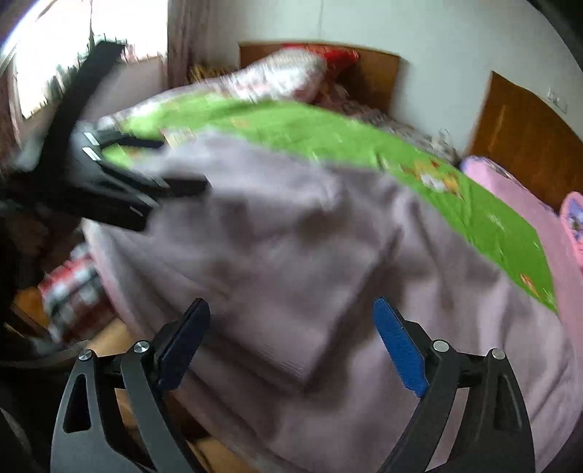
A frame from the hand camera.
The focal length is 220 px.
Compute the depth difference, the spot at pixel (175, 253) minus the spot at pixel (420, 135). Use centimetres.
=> about -100.5 centimeters
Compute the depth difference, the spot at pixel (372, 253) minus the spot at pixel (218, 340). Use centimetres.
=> about 3.8 centimeters
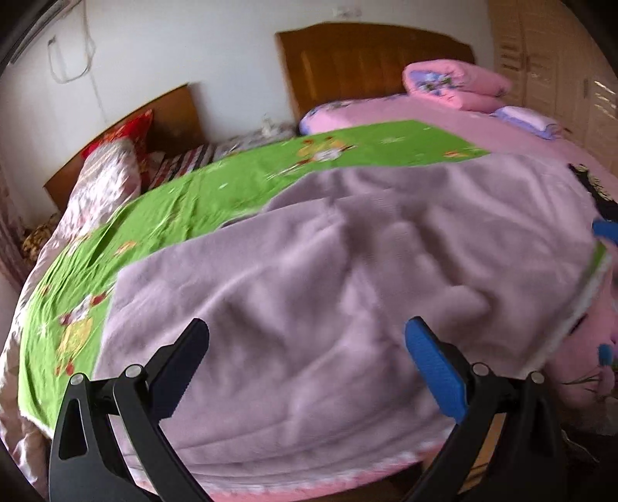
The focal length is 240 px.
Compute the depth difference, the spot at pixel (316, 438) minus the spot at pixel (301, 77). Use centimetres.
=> about -109.1 centimeters
